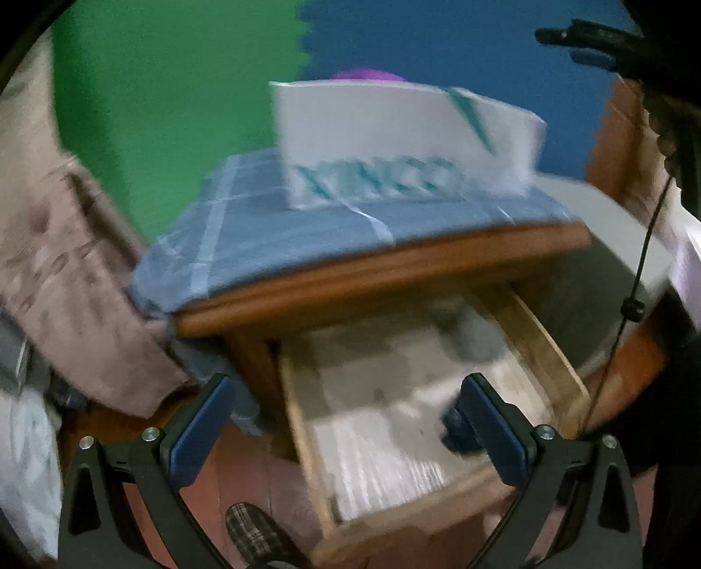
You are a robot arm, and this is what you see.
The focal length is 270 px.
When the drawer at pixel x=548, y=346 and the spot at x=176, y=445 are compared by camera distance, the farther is the drawer at pixel x=548, y=346.
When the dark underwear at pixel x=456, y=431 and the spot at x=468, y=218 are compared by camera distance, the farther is the dark underwear at pixel x=456, y=431.
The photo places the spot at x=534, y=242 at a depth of 21.8cm.
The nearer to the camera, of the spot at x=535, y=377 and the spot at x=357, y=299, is the spot at x=357, y=299.
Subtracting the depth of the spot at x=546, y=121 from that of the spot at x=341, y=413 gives -17.9cm.
